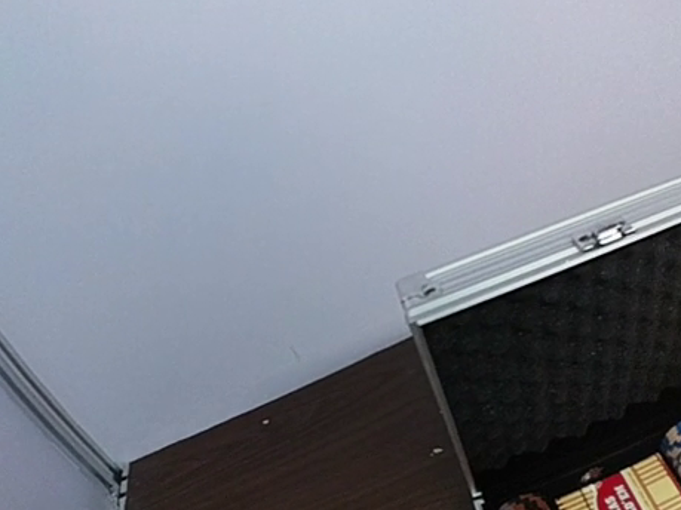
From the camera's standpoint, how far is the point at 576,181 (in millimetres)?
575

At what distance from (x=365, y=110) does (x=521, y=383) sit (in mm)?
311

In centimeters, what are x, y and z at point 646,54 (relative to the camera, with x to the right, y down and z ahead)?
(38.6, -26.7, 52.5)

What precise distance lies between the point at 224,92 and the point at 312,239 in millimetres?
178

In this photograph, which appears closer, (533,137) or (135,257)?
(135,257)

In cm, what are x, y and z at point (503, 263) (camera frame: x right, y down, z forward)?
(7.7, 0.3, 22.7)

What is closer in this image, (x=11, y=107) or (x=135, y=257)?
(x=11, y=107)

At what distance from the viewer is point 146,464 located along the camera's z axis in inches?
22.03

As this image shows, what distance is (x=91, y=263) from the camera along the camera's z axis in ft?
1.57

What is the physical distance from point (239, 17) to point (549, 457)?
0.46 metres

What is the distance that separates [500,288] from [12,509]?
0.50 meters

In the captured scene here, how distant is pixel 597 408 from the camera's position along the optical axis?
1.055 ft

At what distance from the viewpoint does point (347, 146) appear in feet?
1.63

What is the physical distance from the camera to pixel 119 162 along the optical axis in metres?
0.45

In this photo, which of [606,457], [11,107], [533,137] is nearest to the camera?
[606,457]

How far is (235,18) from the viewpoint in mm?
424

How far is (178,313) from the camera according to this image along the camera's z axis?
525 mm
